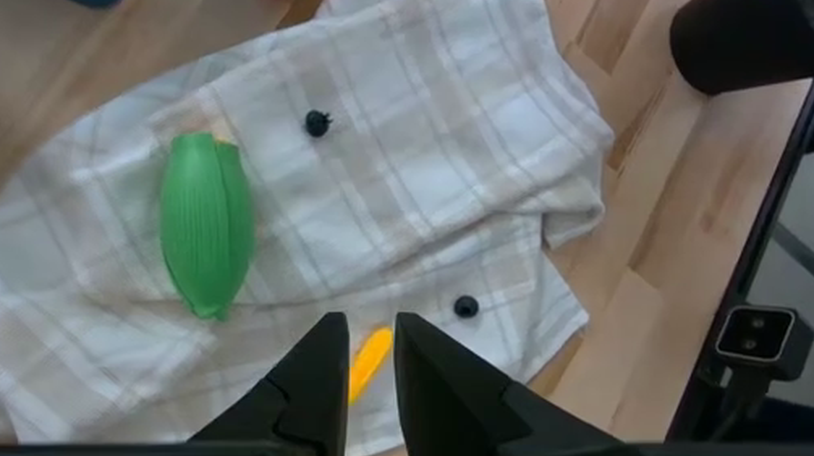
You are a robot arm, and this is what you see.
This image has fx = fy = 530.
Question: Calling sorted(objects, key=lambda o: o.y) on pixel coordinates with y pointing down, which is first, the dark berry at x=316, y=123 or the green pod?
Answer: the dark berry

Question: Should someone behind the camera, looking the same way, grab the green pod with their left or right hand to avoid reaching across their body?
Answer: left

